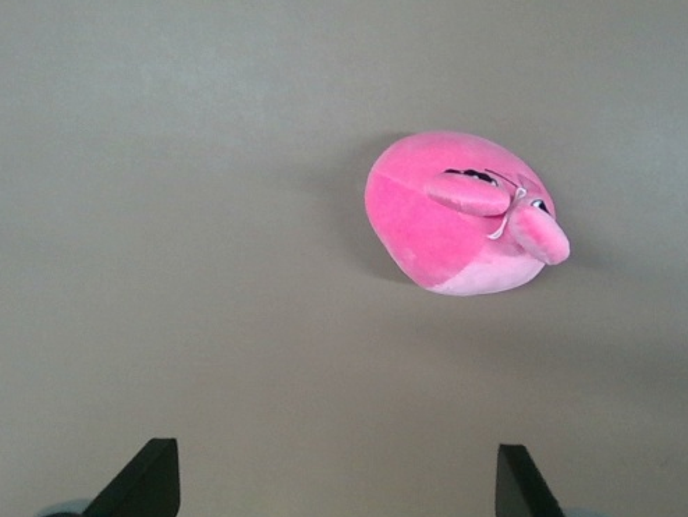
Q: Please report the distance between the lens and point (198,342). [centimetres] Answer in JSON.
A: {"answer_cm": 63.2}
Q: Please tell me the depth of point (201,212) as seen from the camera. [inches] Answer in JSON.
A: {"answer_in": 23.8}
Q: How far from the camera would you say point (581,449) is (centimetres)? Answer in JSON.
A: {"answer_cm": 61.1}
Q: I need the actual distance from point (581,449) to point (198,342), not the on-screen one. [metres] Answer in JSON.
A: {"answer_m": 0.465}
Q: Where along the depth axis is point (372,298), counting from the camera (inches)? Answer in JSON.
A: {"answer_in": 23.7}
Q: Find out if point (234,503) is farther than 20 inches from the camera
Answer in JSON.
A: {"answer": true}
